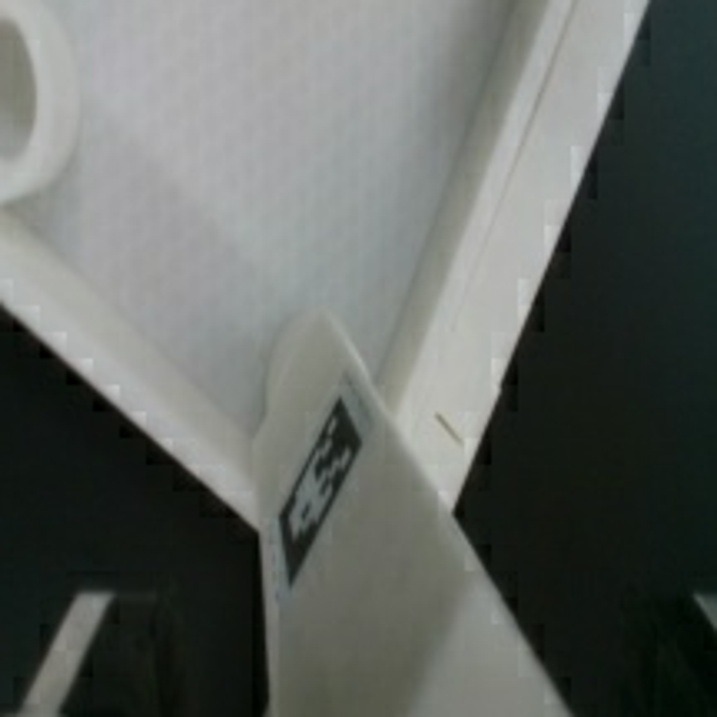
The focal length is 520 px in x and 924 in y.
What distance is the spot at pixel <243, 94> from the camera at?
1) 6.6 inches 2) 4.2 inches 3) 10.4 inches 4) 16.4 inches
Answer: 1
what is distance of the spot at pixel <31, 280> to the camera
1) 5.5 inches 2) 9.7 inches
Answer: 1
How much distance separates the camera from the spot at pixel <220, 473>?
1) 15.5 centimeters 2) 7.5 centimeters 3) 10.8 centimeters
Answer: 1
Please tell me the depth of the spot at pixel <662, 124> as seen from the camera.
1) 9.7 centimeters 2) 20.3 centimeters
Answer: 2
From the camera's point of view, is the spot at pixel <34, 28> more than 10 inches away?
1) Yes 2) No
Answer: 2
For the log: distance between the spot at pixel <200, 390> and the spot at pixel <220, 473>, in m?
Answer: 0.027 meters.
